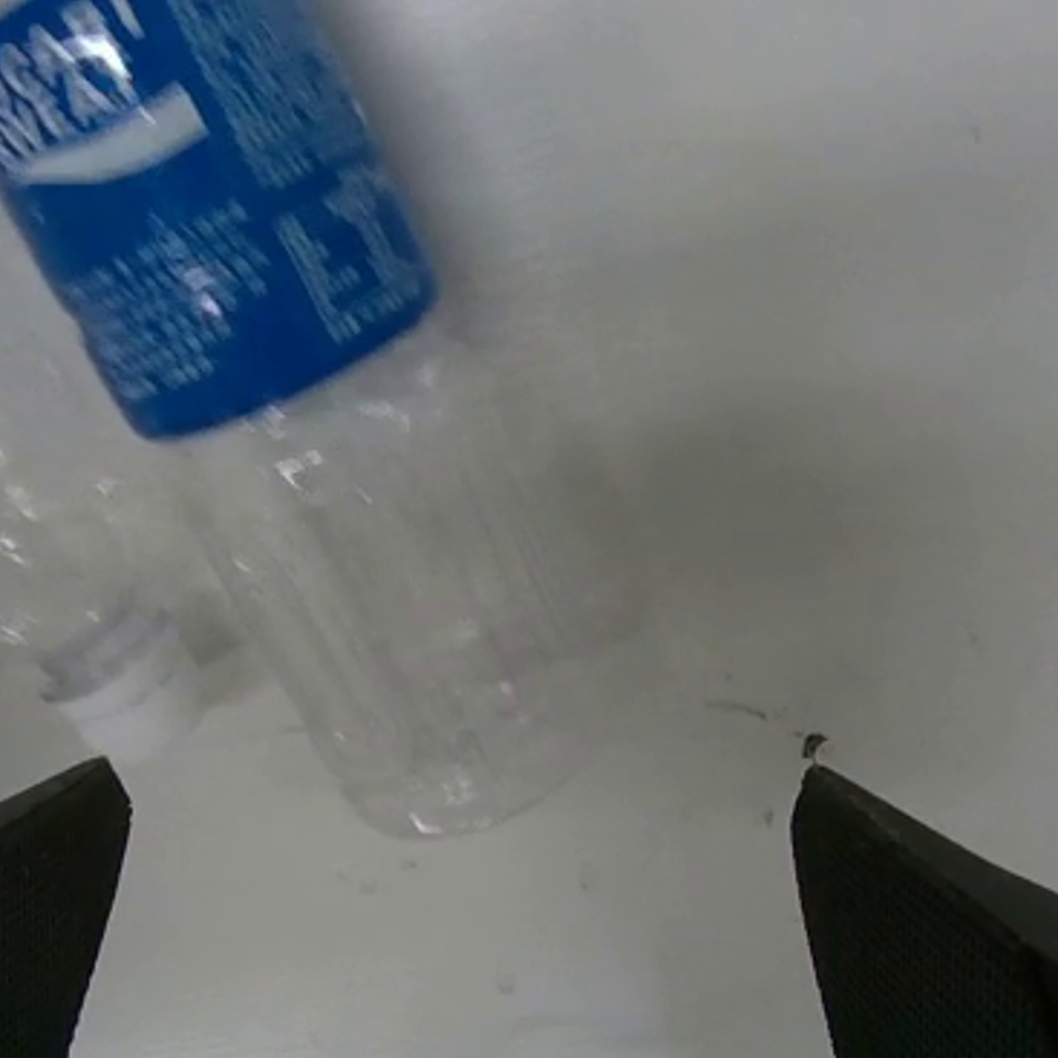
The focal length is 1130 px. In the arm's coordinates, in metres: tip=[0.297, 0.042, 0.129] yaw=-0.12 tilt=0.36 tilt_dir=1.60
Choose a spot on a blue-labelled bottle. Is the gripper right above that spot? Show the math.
Blue-labelled bottle: pixel (165, 125)
Where the gripper would land: (508, 459)
Error right in the picture ≈ -0.049 m
Error up in the picture ≈ 0.074 m
Picture right, in the arm's axes = (cos(yaw), sin(yaw)) = (cos(-0.12), sin(-0.12)) = (0.993, -0.120)
Picture up, in the arm's axes = (-sin(yaw), cos(yaw)) = (0.120, 0.993)
Move = error right × picture right + error up × picture up = -0.049 × (0.993, -0.120) + 0.074 × (0.120, 0.993) = (-0.040, 0.079) m
Goal = tip + move = (0.297, 0.042) + (-0.040, 0.079) = (0.257, 0.121) m
Distance to move = √((-0.040)² + 0.079²) = 0.089 m
Lined up (within 0.02 m)? 0.089 ≥ 0.02, so no
